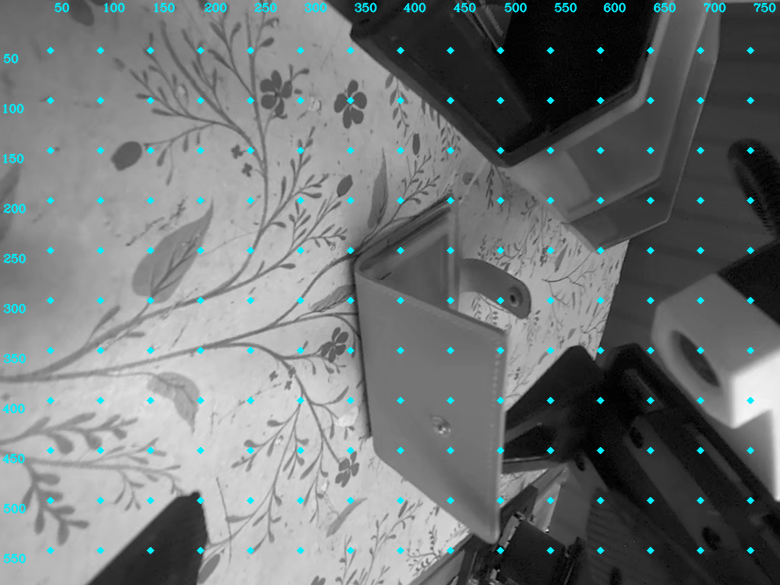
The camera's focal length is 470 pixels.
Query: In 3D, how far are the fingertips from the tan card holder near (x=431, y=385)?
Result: 4.1 inches
